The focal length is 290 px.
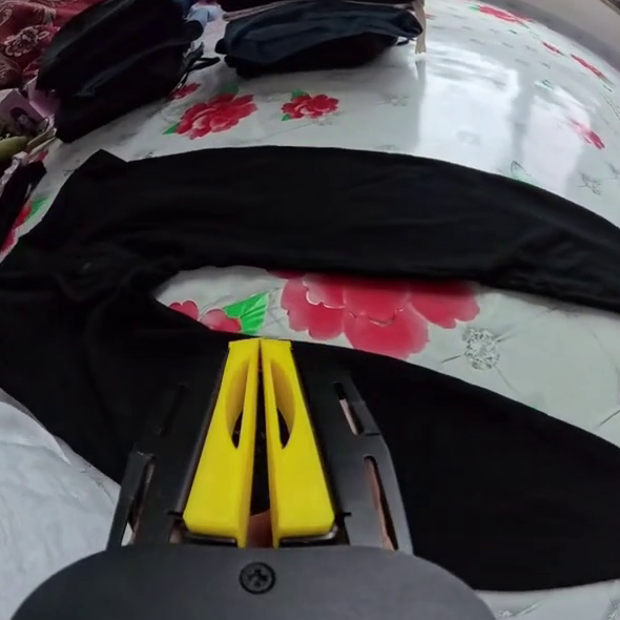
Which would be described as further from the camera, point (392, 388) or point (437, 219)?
point (437, 219)

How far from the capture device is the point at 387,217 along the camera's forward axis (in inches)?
11.15

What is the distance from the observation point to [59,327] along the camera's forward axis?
0.854 ft

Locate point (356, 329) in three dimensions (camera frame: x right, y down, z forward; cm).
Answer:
(3.9, 1.5, 24.5)

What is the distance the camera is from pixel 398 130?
35.1 cm

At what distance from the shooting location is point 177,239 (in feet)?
0.985

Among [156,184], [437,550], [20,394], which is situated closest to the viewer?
[437,550]

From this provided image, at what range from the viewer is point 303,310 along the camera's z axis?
25.8 centimetres

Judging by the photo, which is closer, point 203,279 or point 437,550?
point 437,550

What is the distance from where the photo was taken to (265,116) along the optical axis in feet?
1.319

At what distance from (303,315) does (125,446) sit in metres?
0.201

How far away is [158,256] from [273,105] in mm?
313

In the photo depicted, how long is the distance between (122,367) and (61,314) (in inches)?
4.70

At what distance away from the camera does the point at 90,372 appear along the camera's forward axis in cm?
24.3

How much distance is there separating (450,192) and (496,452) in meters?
0.245

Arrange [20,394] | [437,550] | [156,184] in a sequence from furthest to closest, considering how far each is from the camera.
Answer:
[156,184]
[20,394]
[437,550]

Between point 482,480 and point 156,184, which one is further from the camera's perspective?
point 156,184

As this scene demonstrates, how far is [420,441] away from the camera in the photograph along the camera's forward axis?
0.201 m

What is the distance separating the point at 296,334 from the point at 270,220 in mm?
128

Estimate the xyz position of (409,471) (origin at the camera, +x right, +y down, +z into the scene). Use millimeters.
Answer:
(78, 114, 193)

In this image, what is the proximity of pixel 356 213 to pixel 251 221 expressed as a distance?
0.354ft

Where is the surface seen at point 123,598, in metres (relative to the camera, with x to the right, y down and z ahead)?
(-0.030, 0.049, 0.027)

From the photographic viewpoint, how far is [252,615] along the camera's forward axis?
31mm
